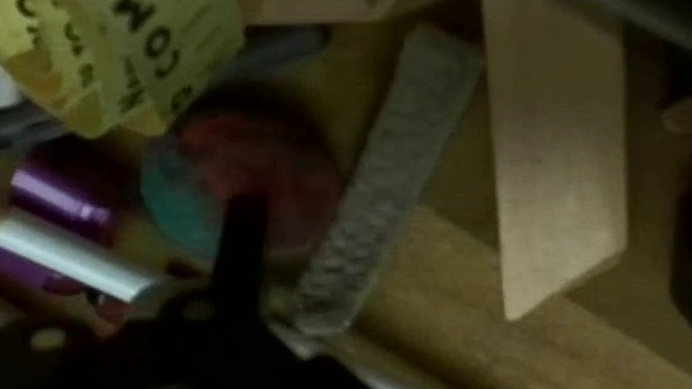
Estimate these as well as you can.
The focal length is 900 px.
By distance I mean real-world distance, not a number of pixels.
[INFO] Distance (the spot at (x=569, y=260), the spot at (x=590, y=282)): 23 mm.
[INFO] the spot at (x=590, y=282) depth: 179 mm.
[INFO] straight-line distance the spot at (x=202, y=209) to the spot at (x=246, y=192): 12 mm.
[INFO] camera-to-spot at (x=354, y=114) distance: 169 mm.
